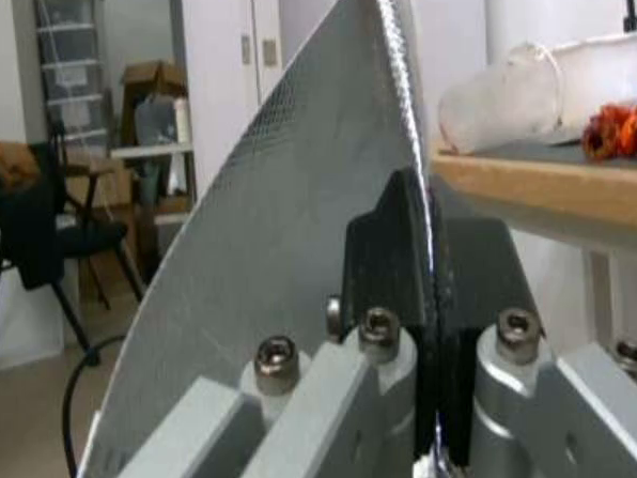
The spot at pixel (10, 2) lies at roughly 3.10 m from the camera.
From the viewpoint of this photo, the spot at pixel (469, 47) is 1.40 m away.
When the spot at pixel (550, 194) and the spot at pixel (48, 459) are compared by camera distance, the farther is the spot at pixel (48, 459).
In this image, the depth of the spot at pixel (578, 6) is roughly 1.12 m.
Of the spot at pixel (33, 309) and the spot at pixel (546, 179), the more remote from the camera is the spot at pixel (33, 309).
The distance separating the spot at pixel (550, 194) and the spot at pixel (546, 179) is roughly 0.01 m.
